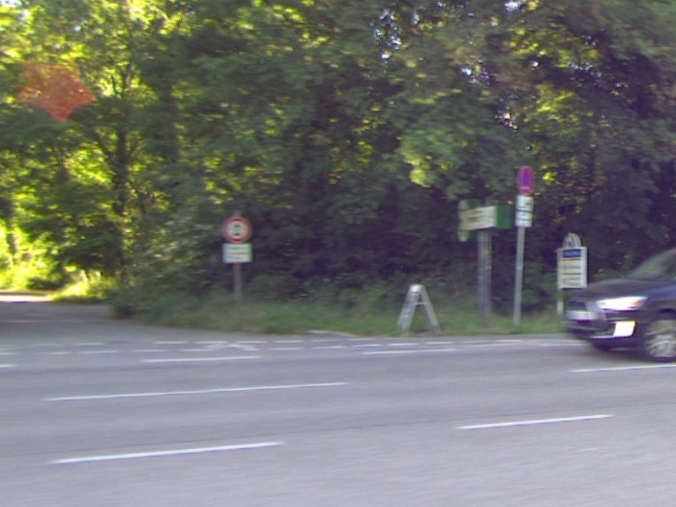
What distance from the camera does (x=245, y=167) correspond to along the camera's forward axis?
26.7 m

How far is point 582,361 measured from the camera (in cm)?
1208

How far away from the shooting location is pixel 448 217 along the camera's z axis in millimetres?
24111

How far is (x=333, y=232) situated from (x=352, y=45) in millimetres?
8334

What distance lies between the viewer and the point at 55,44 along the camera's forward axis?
57.6 metres

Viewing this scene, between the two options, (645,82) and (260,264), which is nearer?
(645,82)

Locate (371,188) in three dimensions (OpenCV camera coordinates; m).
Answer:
(0.82, -1.43, 22.10)

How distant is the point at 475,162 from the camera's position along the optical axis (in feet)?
78.8

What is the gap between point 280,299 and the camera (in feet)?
74.7

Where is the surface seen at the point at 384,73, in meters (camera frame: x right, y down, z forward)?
(1.15, -4.16, 23.14)

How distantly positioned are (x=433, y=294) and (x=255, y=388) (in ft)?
46.6

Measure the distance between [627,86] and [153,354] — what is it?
563 inches

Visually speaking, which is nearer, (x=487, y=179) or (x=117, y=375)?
(x=117, y=375)

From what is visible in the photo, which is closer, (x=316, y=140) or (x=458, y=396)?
(x=458, y=396)

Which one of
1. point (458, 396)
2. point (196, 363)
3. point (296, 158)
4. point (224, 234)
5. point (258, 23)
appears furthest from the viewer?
point (296, 158)

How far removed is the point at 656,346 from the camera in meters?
13.6

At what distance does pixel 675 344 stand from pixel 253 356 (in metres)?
6.19

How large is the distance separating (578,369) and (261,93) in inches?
567

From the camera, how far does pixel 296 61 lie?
65.4ft

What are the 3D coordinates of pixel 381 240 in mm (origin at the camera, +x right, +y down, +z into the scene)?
(1254, -346, 26688)

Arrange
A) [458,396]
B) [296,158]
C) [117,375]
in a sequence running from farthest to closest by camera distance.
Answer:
[296,158] > [117,375] > [458,396]

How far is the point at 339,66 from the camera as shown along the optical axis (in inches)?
890

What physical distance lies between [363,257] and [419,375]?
599 inches
